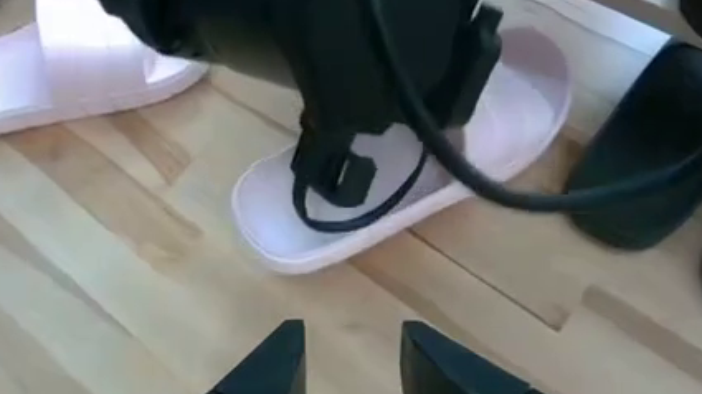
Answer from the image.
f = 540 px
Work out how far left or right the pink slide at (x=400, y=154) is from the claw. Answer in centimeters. right by 4.1 centimeters
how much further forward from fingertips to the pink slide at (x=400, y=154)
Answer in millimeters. 232 millimeters
